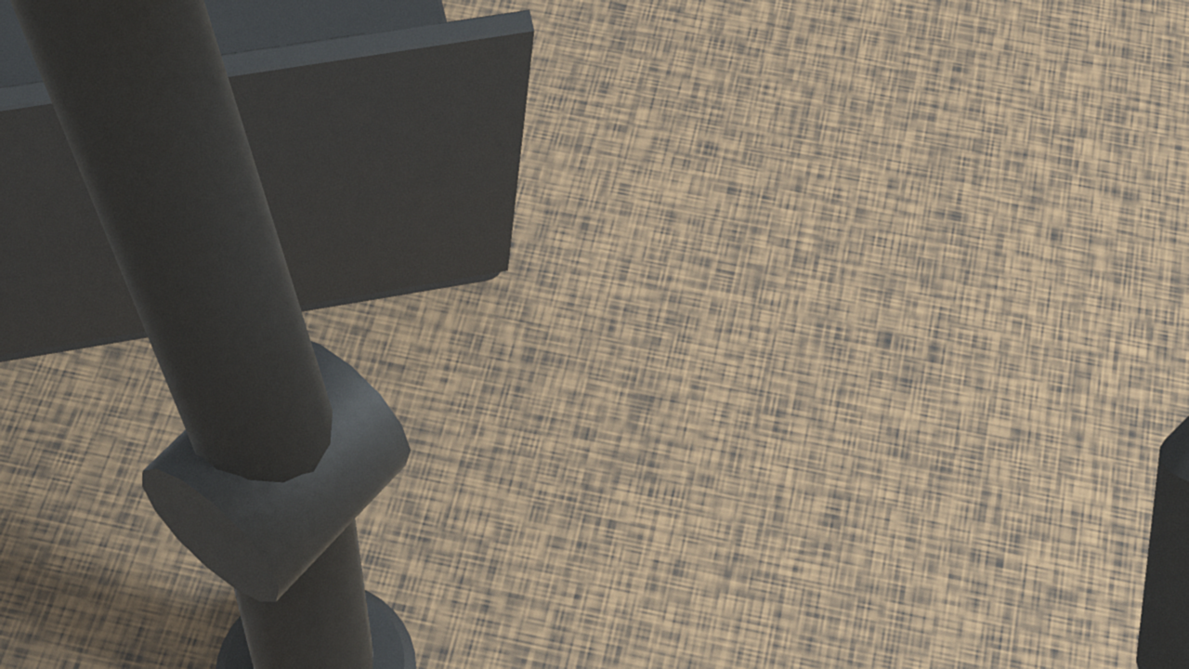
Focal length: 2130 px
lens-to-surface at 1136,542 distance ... 834 mm
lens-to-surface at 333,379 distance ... 625 mm
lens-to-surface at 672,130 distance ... 940 mm
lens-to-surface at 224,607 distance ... 807 mm
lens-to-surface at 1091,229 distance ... 917 mm
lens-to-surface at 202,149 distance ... 509 mm
